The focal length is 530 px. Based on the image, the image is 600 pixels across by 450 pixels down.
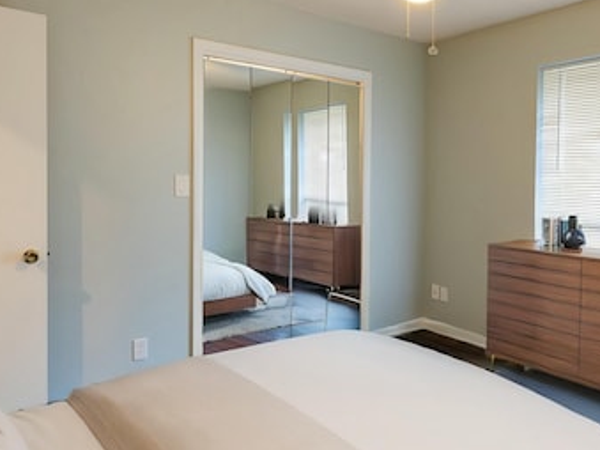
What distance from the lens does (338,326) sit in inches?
168

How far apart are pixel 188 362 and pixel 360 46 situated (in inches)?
110

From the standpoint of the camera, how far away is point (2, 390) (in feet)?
8.99

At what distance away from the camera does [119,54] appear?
10.3 ft

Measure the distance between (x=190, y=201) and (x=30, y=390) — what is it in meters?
1.27

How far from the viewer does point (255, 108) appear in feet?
12.3

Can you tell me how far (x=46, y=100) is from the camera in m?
2.86

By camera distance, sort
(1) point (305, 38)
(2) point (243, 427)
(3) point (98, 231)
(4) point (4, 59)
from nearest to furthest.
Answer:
(2) point (243, 427) < (4) point (4, 59) < (3) point (98, 231) < (1) point (305, 38)

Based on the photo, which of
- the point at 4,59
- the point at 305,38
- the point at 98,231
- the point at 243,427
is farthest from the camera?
the point at 305,38

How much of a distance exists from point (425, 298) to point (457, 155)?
1293 mm

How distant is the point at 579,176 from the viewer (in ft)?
11.2

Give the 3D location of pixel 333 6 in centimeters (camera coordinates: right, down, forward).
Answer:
(24, -150, 359)

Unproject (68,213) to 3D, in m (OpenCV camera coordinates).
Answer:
(-1.20, -0.07, 3.06)

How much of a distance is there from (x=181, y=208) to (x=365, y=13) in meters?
1.85

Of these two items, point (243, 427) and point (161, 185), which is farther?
point (161, 185)

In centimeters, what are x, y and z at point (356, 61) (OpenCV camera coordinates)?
(45, -127, 405)

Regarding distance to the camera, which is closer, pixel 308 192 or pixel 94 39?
pixel 94 39

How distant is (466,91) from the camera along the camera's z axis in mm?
4094

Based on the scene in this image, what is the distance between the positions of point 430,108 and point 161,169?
2322 millimetres

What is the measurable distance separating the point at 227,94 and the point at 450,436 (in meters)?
2.69

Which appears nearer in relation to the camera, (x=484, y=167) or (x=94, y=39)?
(x=94, y=39)

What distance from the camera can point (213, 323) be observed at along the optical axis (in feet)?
12.1

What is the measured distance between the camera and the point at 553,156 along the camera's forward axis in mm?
3569
